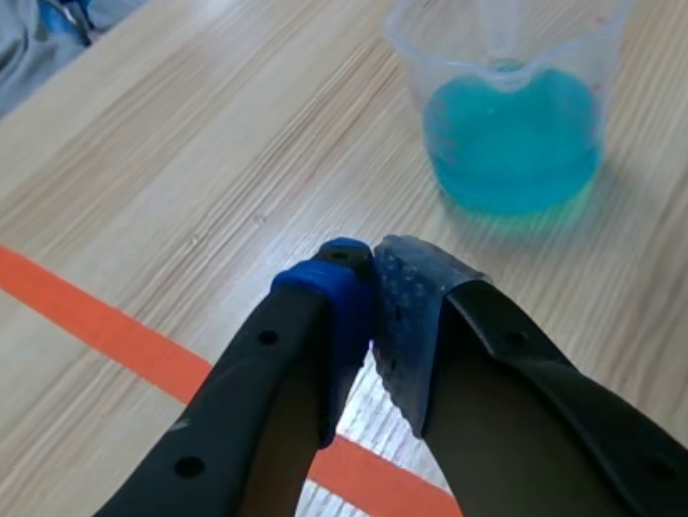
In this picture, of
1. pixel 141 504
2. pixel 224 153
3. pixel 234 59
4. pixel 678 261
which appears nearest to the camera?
pixel 141 504

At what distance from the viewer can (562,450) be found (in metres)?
0.07

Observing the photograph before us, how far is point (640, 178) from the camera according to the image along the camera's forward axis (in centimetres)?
30.2

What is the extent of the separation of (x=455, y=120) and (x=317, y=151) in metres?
0.11

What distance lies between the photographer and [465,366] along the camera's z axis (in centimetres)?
9.5

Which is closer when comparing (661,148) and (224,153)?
(661,148)

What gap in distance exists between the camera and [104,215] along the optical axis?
35.1 cm

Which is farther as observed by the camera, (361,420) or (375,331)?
(361,420)

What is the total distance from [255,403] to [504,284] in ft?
0.71

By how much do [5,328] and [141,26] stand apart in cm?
26.6

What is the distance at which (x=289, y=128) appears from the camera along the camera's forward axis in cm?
37.0

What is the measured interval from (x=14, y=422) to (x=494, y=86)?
0.782ft

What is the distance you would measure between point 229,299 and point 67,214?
0.12 metres

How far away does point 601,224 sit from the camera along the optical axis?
0.952 feet

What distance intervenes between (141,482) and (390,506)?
0.18m

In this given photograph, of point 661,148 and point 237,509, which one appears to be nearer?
point 237,509

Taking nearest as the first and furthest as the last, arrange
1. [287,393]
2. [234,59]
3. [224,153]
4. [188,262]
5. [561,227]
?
1. [287,393]
2. [561,227]
3. [188,262]
4. [224,153]
5. [234,59]

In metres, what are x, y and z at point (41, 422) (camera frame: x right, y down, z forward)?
(-0.128, 0.069, 0.275)

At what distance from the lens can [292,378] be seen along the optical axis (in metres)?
0.09

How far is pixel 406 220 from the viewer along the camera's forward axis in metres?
0.31

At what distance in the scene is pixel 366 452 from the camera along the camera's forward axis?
0.24 m

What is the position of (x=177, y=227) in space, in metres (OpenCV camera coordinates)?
(-0.086, -0.016, 0.336)

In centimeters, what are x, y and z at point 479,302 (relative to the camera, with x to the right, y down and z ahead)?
(2.0, 0.7, 9.8)
